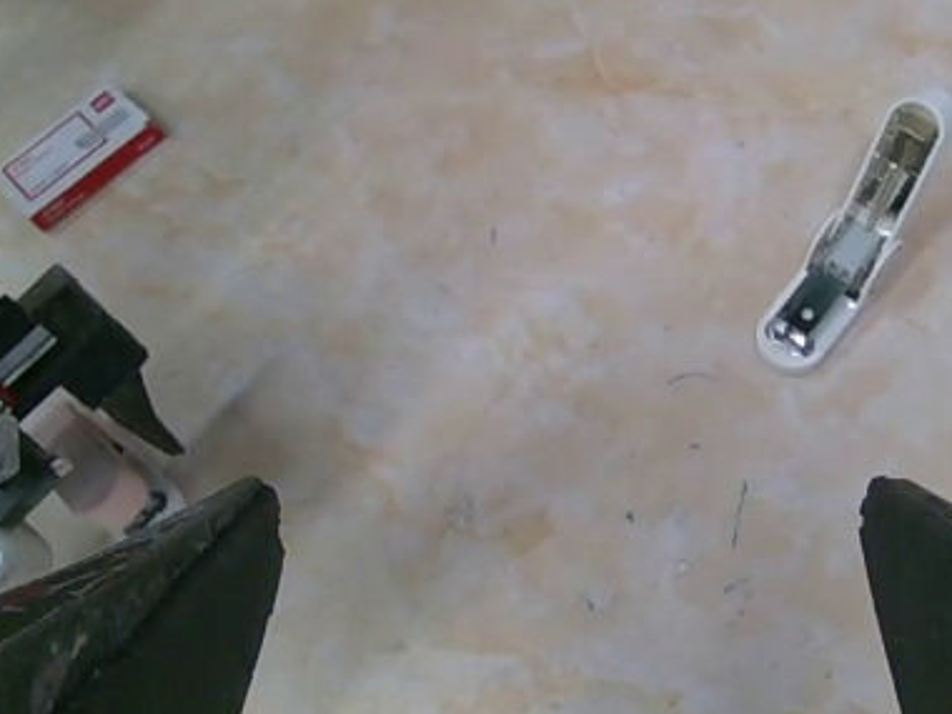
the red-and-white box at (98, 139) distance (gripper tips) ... 38.1 cm
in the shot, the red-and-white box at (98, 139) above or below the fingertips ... above
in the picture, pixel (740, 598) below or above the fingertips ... below
